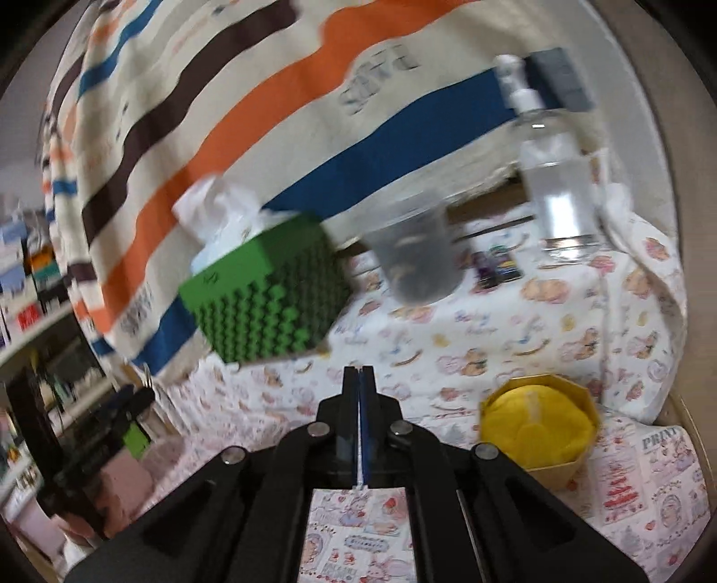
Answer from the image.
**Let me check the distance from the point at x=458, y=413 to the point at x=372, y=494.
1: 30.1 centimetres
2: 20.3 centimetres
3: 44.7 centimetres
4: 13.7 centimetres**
4

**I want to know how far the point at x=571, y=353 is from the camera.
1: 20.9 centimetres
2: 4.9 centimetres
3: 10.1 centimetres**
1

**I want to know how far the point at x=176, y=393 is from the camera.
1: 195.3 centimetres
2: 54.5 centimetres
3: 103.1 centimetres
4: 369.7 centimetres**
2

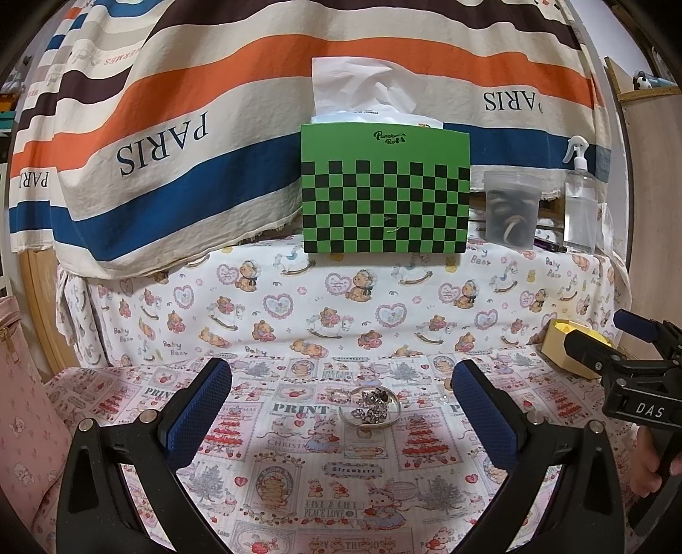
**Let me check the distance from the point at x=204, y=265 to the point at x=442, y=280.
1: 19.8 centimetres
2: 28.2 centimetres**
2

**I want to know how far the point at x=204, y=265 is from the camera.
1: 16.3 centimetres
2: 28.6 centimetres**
2

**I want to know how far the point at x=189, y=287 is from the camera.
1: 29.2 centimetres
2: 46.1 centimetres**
1

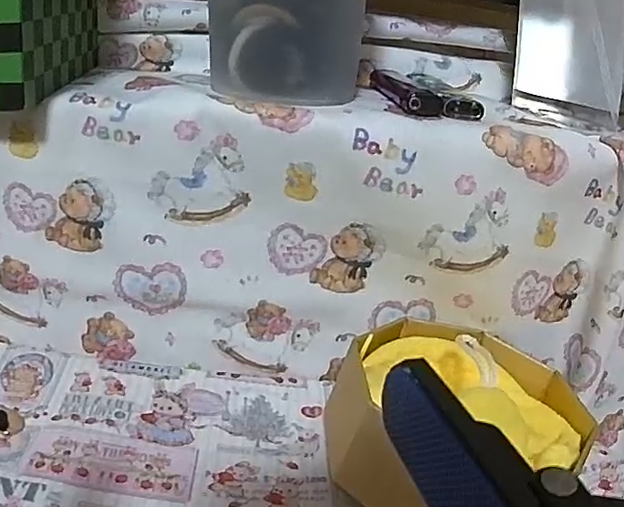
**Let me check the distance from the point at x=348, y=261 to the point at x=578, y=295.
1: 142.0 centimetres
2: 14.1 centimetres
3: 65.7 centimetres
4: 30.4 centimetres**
2

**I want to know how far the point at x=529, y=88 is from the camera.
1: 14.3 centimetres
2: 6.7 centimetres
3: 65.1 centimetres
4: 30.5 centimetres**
4

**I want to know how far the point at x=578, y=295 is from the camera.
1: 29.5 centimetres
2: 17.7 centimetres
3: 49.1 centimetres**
1

